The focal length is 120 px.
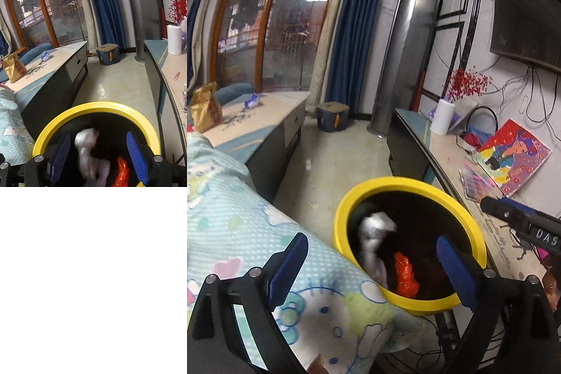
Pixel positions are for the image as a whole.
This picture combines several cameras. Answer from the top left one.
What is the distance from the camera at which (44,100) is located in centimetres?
74.2

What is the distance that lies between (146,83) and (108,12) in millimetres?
1151

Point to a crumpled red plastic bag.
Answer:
(119, 178)

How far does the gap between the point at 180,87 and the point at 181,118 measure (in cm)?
16.9

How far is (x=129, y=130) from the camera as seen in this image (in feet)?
0.946

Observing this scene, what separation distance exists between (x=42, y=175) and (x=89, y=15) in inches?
76.83

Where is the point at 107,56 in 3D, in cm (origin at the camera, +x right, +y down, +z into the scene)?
(19.0, -49.5, 162.0)

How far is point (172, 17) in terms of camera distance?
579 millimetres

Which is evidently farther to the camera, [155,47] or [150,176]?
[155,47]

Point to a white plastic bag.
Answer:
(90, 160)

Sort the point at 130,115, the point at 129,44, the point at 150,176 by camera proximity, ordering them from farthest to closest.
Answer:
the point at 129,44 → the point at 130,115 → the point at 150,176

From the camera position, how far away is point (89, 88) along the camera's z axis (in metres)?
1.340

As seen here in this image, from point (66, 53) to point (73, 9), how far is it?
52.61 inches

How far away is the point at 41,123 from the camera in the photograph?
71.2cm

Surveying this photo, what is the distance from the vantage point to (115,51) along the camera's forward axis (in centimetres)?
162.0

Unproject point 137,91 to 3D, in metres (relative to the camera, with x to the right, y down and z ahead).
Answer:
(0.415, -0.027, 1.133)

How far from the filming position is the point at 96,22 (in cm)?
165.6

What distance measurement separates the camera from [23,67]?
39.92 inches

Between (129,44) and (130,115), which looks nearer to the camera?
(130,115)
